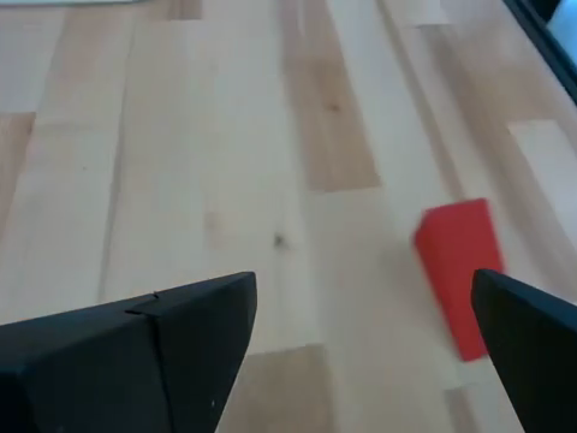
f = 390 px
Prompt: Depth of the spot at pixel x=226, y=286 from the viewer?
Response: 9.0 cm

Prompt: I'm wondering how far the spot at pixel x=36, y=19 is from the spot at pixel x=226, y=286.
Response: 28.5 cm

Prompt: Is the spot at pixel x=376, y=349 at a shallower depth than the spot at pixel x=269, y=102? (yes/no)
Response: Yes

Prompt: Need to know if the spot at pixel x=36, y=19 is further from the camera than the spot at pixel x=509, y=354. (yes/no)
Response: Yes

